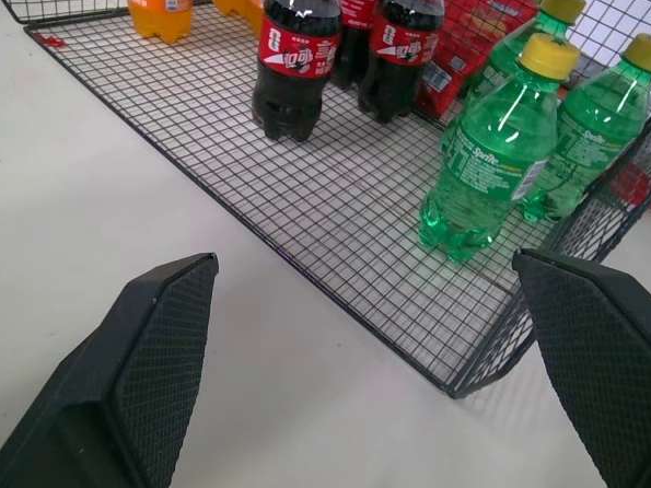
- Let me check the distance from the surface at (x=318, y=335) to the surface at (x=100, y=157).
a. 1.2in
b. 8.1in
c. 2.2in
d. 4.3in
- b
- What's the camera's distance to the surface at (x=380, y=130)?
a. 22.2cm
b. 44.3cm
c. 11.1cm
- b
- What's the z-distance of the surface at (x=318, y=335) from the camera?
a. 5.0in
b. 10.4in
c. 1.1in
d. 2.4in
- b
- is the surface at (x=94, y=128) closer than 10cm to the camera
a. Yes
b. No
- b
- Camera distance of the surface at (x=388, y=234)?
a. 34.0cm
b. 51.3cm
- a
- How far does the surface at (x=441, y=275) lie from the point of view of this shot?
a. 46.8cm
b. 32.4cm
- b
